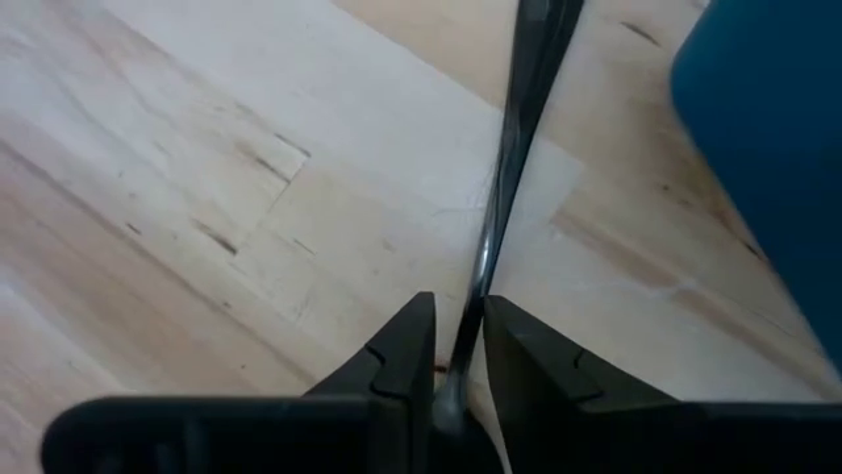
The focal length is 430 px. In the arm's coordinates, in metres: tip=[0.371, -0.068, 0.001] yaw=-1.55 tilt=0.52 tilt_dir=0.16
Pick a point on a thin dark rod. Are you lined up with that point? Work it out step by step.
Thin dark rod: at (480, 285)
Spot straight below the gripper: (462, 312)
Error right in the picture: about 0.005 m
Error up in the picture: about 0.008 m
Picture right, in the arm's axes = (cos(yaw), sin(yaw)) = (cos(-1.55), sin(-1.55)) = (0.021, -1.000)
Picture up, in the arm's axes = (-sin(yaw), cos(yaw)) = (1.000, 0.021)
Move = error right * picture right + error up * picture up = 0.005 * (0.021, -1.000) + 0.008 * (1.000, 0.021) = (0.008, -0.005) m
Goal = tip + move = (0.371, -0.068) + (0.008, -0.005) = (0.379, -0.073) m
Length of the move = sqrt(0.008^2 + (-0.005)^2) = 0.009 m
Lined up (within 0.02 m)? 0.009 < 0.02, so yes
